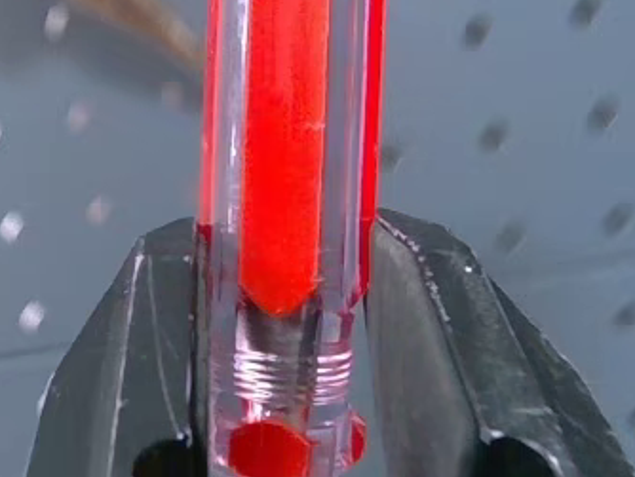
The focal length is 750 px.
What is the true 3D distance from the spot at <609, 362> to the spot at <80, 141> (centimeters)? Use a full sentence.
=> The straight-line distance between the spot at <609, 362> and the spot at <80, 141> is 14.5 cm.
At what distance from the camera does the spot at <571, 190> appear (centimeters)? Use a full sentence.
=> In this image, the depth of the spot at <571, 190> is roughly 19.2 cm.
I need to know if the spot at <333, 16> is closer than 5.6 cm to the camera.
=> no
